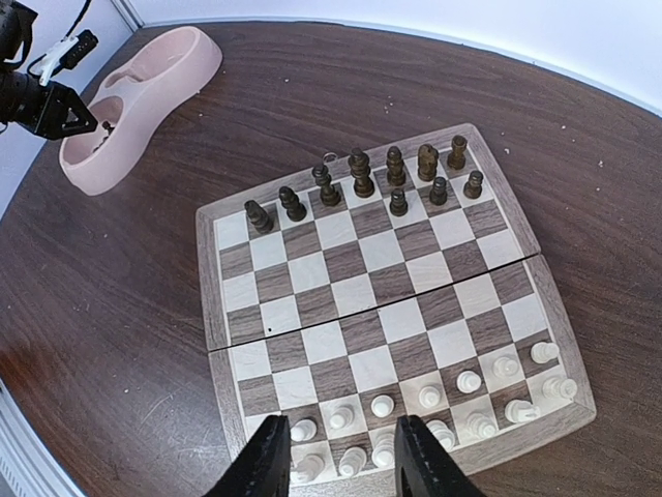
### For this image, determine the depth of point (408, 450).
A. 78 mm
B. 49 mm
A.

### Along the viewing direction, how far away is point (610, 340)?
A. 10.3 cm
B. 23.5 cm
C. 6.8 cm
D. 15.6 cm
B.

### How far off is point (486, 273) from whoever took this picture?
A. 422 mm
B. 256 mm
B.

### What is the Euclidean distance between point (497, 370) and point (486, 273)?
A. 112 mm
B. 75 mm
B.

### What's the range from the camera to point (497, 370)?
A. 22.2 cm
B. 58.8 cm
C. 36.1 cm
A.

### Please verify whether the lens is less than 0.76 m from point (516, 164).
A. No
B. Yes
B.

